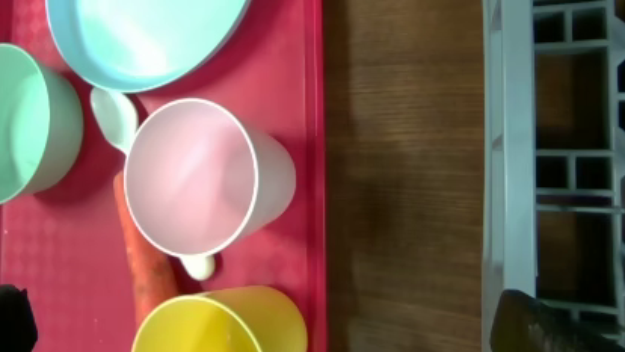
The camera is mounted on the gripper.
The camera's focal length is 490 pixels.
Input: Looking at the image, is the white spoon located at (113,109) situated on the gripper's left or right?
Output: Left.
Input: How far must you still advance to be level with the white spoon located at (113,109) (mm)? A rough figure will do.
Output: 258 mm.
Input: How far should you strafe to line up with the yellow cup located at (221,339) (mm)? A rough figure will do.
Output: Left: 23 mm.
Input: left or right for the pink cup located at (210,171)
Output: Left.
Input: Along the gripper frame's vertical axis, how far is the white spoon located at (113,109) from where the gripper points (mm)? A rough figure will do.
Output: Down: 62 mm.
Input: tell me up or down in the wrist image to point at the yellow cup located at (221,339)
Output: Down.
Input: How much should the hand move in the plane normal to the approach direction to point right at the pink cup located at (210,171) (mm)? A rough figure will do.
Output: Left: 30 mm / down: 76 mm.
